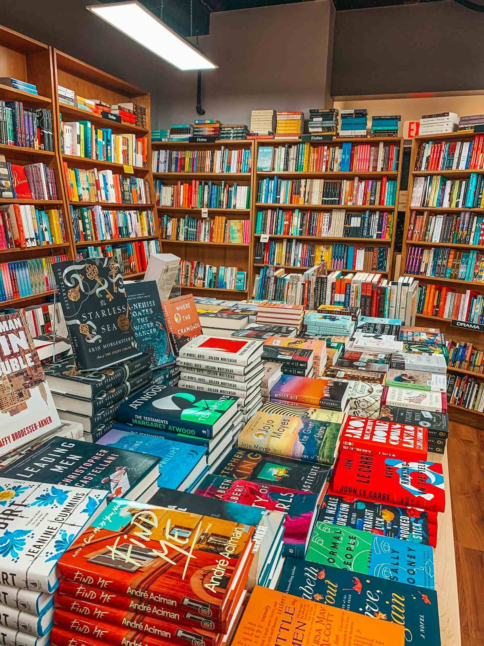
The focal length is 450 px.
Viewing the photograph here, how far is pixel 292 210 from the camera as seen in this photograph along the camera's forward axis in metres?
4.74

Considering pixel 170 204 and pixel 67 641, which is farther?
pixel 170 204

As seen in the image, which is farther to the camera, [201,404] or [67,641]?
[201,404]

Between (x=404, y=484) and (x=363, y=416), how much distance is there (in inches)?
19.1

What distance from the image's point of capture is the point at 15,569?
66 centimetres

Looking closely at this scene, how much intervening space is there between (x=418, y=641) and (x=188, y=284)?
453 centimetres

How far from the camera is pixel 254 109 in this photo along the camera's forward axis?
190 inches

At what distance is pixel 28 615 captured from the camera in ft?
2.15

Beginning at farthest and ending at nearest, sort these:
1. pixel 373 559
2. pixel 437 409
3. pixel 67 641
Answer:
pixel 437 409, pixel 373 559, pixel 67 641

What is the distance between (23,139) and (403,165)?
129 inches

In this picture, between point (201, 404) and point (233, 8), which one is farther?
point (233, 8)

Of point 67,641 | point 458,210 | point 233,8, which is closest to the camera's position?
point 67,641

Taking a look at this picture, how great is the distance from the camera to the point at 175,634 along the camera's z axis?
2.01ft

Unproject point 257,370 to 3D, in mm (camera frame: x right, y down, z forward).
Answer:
(57, 171, 1630)

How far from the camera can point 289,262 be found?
4.71 metres

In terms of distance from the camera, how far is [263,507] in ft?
3.67

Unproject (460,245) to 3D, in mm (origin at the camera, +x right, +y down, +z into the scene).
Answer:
(1851, -658, 3828)

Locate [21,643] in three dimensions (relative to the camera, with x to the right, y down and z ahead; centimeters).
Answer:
(-32, 47, 67)

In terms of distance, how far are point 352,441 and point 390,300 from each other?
1.94m

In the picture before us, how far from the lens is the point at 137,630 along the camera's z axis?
0.63m

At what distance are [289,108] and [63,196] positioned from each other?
8.47ft

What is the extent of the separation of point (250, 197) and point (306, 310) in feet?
6.61

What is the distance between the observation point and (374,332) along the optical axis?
2713mm
